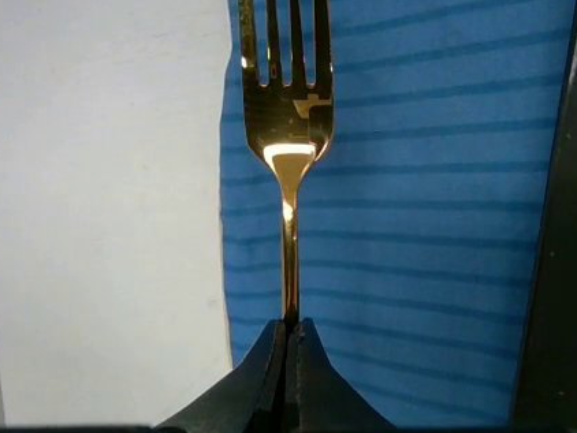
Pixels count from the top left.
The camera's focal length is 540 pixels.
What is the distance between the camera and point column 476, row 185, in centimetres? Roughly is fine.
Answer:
16 cm
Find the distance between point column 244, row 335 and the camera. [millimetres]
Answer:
224 mm
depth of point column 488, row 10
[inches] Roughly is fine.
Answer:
6 in
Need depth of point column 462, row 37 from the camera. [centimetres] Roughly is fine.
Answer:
16 cm
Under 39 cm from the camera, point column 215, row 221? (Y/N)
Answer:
Y
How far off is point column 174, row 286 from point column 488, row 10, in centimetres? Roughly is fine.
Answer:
18 cm
